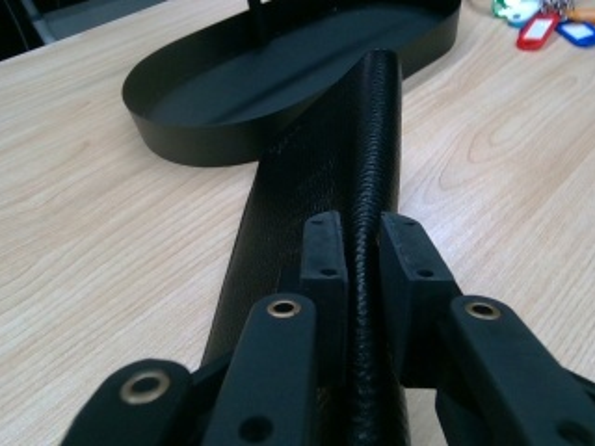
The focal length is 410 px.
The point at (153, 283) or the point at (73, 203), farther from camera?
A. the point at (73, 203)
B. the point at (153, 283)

A.

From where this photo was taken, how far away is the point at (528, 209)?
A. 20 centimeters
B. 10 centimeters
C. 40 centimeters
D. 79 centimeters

A.

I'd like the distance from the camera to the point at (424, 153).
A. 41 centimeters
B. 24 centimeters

B.

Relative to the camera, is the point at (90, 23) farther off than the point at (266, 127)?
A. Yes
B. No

A.

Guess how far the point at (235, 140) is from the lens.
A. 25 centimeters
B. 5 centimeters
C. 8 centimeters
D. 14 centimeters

A.

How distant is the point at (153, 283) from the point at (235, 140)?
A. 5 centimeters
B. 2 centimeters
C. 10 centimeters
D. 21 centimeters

C.

